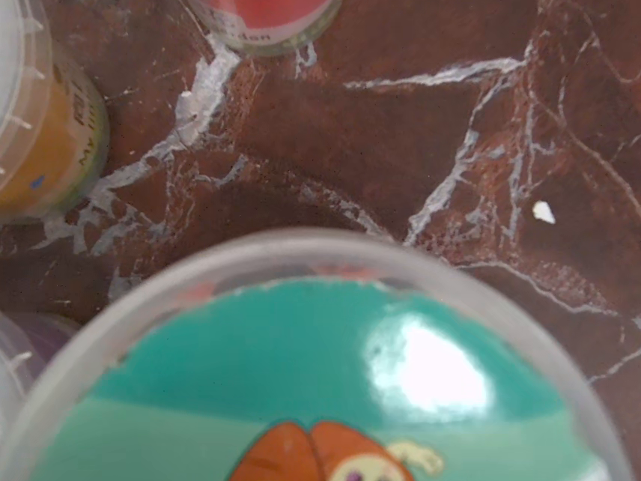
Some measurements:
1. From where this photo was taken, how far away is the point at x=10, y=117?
The depth is 4in.
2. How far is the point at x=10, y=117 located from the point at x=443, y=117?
I'd say 5in.
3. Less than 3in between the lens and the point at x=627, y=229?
nope
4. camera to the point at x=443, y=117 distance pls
I'd say 7in.
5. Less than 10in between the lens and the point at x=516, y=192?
yep
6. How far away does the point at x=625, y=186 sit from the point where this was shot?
6in.
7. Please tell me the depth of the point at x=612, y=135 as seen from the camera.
7in or so.
